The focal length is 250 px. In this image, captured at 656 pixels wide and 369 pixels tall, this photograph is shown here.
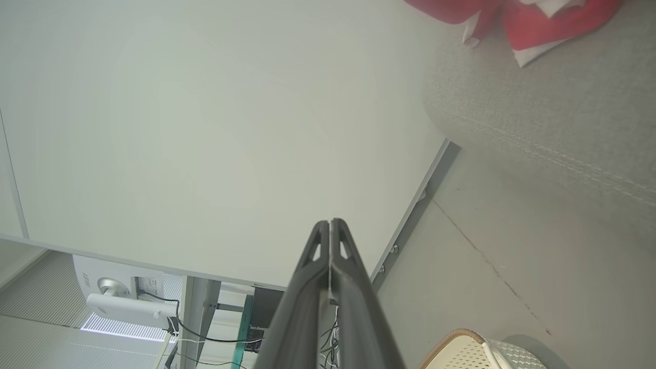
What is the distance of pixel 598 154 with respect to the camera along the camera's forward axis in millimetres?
143

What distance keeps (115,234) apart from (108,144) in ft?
0.928

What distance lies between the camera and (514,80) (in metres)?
0.214

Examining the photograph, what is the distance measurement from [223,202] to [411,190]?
1.870 ft

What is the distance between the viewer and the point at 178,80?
0.583 metres

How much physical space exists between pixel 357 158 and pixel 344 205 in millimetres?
159

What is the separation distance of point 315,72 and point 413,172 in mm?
406

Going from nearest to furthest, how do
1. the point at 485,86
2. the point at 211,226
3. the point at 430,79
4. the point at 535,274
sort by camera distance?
the point at 485,86
the point at 430,79
the point at 535,274
the point at 211,226

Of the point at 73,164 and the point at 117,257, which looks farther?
the point at 117,257

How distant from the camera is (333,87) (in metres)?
0.636

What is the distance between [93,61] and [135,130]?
165 mm

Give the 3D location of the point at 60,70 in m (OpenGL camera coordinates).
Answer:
(-0.590, 0.257, -0.538)

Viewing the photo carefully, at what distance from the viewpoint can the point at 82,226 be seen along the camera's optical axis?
0.711m

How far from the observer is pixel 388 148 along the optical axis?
2.389 ft

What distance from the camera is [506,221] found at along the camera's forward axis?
0.538 metres

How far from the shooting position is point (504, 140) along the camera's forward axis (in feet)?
0.723

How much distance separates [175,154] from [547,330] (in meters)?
0.863

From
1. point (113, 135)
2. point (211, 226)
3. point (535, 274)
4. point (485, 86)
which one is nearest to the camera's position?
point (485, 86)

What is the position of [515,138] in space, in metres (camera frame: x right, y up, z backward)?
(0.160, 0.039, -0.210)

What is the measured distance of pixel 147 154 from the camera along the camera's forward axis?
0.647 metres

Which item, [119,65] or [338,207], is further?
[338,207]

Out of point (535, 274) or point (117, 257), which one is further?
point (117, 257)

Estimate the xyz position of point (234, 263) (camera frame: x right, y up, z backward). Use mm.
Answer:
(-297, -257, -834)
